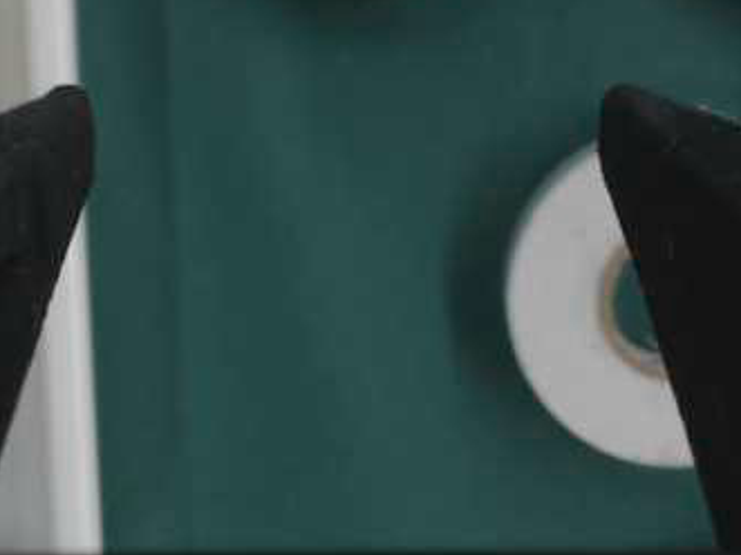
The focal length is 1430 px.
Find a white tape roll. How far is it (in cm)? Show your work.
Position in the image: (601, 392)
Opposite edges: (537, 195), (621, 457)
Apparent size = sqrt((621 - 537)^2 + (457 - 195)^2) = 275 px
Physical size ≈ 6.3 cm
Distance = focal length * physical size / apparent size = 1430 * 6.3 / 275 = 32.8 cm
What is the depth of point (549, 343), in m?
0.32
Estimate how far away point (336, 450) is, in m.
0.34
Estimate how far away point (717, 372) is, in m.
0.14
